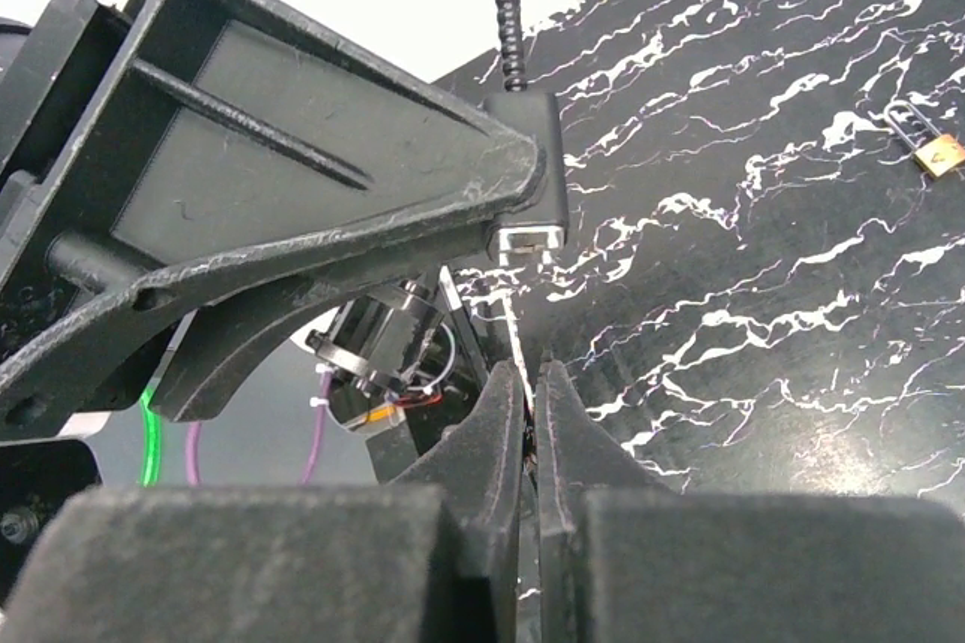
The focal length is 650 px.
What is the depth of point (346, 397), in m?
0.575
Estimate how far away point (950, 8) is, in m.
0.542
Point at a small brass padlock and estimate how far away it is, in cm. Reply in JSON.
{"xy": [941, 156], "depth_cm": 49.8}
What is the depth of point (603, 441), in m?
0.097
